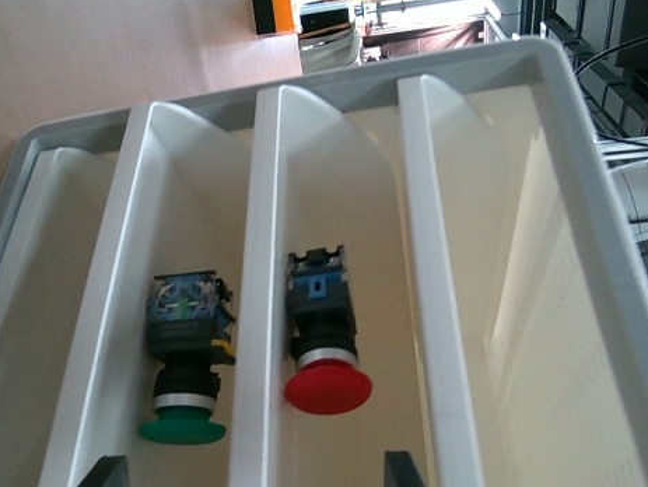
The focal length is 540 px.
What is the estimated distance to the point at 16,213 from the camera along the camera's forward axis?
0.273 meters

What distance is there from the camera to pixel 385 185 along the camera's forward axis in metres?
0.292

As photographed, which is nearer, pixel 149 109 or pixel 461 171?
pixel 149 109

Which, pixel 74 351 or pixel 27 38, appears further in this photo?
pixel 27 38

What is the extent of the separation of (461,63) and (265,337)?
0.163 meters

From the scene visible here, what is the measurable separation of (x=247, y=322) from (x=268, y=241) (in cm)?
3.6

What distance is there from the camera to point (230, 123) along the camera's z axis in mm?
286

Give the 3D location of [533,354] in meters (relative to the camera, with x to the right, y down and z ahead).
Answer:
(0.125, 0.067, 0.328)

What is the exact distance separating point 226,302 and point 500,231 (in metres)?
0.176

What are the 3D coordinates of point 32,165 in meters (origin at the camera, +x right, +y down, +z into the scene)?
(-0.161, -0.043, 0.291)

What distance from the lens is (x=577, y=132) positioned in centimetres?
23.1

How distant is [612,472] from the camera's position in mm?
201

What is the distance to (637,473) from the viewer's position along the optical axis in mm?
173

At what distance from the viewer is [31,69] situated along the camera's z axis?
0.316 metres

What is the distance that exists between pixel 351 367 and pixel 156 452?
95 mm

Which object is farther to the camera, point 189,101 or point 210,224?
point 210,224

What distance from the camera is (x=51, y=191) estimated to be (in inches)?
11.12
